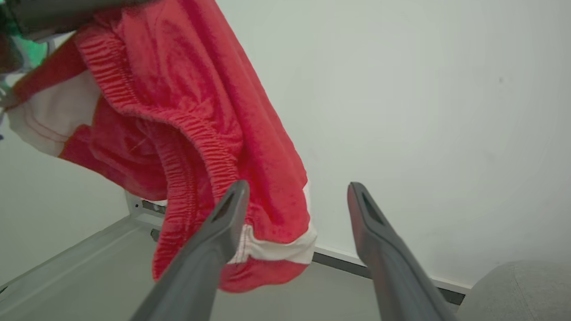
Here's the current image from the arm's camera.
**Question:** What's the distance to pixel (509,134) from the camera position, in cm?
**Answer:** Approx. 49.0 centimetres.

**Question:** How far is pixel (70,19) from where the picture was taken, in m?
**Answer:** Approx. 0.130 metres.

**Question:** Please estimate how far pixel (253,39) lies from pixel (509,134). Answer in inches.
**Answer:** Approx. 25.3 inches.

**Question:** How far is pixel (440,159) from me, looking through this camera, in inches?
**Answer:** Approx. 22.2 inches.

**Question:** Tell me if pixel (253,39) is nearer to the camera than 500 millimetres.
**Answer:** No.

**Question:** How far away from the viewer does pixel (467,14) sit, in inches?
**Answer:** Approx. 18.5 inches.

